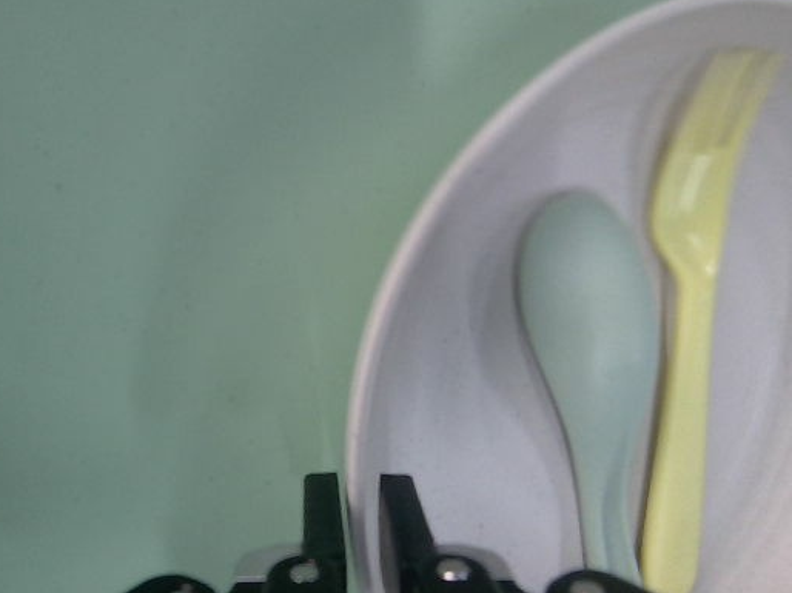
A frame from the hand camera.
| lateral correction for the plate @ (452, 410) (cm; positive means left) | -2.4 |
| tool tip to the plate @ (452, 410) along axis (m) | 0.028 |
